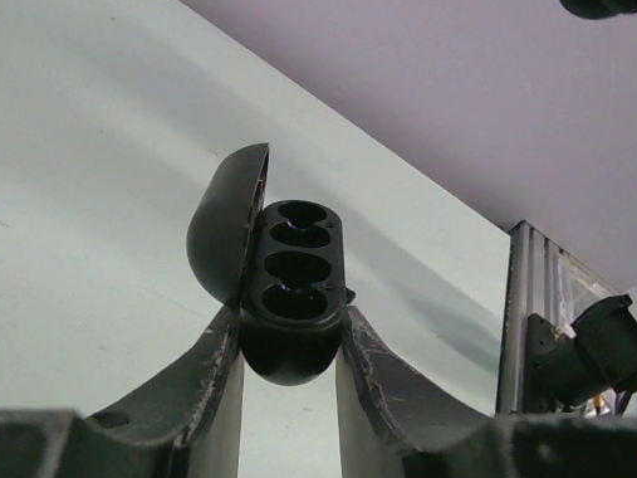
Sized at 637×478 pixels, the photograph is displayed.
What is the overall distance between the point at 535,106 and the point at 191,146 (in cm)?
48.6

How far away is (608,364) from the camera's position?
533 millimetres

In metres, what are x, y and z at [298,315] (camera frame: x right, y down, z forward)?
(-0.005, 0.017, 0.121)

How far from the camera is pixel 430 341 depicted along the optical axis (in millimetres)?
575

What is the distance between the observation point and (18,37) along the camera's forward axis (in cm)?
55.4

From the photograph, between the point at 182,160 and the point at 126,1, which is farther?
the point at 126,1

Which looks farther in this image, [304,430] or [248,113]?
[248,113]

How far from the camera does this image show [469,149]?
829mm

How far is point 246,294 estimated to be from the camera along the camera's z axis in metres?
0.119

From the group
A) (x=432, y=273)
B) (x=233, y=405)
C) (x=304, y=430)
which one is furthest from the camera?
(x=432, y=273)

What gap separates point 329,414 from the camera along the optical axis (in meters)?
0.451

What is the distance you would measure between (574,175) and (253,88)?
18.96 inches

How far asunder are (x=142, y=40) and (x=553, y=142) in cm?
57.8

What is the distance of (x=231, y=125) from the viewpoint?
0.644 metres

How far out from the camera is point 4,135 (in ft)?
1.528

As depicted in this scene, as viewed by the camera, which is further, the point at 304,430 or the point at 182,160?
the point at 182,160

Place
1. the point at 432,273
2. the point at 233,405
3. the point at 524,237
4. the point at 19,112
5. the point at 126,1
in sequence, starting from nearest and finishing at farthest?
the point at 233,405, the point at 19,112, the point at 432,273, the point at 126,1, the point at 524,237

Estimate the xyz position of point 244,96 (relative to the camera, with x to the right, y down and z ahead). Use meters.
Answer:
(-0.096, -0.184, 0.699)

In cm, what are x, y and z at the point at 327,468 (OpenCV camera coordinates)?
(0.7, 17.9, 41.8)

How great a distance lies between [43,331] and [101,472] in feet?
1.242

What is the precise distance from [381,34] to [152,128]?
37.8 centimetres

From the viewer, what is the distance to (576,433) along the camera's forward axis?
1.33 inches

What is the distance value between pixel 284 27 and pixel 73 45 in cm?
32.7
